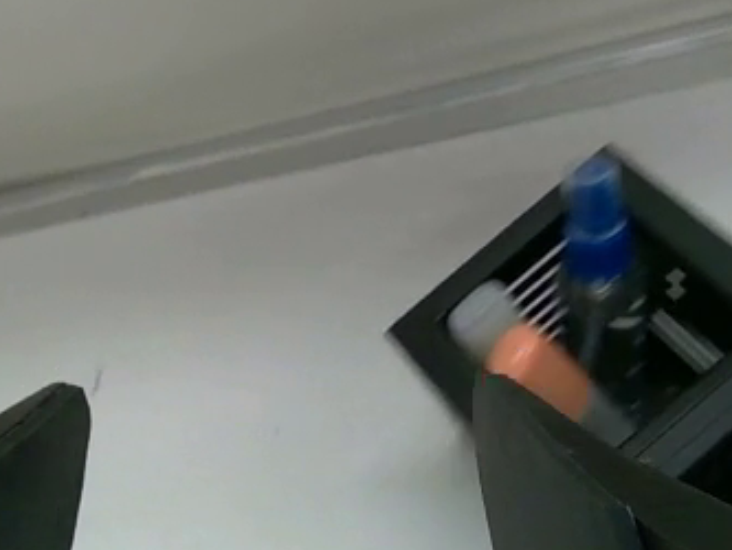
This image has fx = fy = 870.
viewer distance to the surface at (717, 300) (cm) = 29
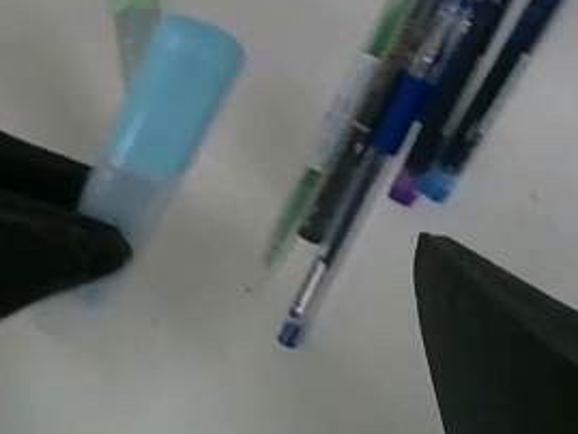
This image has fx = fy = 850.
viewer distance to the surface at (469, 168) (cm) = 29
